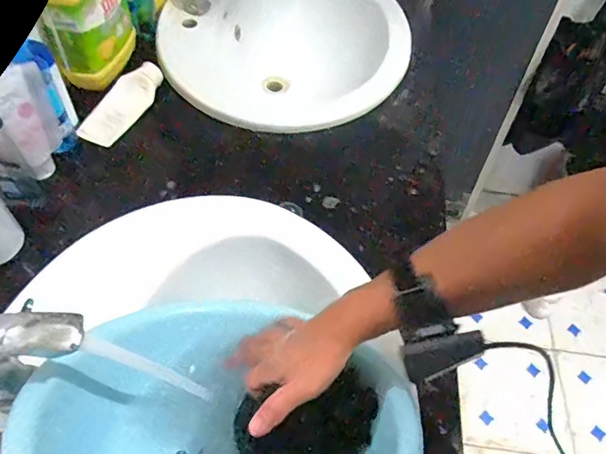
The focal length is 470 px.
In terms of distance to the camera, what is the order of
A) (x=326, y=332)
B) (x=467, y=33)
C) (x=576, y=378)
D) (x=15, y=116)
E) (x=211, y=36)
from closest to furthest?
1. (x=326, y=332)
2. (x=15, y=116)
3. (x=211, y=36)
4. (x=467, y=33)
5. (x=576, y=378)

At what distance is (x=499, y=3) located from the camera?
110.6 cm

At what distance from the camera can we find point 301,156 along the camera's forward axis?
2.266 ft

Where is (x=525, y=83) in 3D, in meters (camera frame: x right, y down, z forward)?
(0.596, -0.384, 1.264)

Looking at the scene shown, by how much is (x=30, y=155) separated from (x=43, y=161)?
2.4cm

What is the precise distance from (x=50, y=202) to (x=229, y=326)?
0.955ft

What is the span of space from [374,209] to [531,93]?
86.1 cm

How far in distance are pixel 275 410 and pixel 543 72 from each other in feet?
3.874

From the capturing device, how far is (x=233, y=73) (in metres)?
0.948

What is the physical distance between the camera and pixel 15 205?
0.585 metres

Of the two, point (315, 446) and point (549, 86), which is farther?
point (549, 86)

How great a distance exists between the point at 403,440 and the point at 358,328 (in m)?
0.102

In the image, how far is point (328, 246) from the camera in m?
0.600

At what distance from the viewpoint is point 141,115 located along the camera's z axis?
70.6 centimetres

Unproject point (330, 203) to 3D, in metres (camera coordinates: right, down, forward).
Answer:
(0.038, -0.033, 0.656)

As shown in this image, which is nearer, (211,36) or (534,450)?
(211,36)

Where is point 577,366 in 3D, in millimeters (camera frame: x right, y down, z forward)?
(792, 404, 1363)

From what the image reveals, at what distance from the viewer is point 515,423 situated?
4.125 feet

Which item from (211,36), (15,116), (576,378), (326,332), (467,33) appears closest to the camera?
(326,332)

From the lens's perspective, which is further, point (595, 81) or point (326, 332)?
point (595, 81)

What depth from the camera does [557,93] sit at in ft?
4.168

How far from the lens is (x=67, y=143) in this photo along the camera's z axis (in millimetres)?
653

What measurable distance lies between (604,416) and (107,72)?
57.17 inches
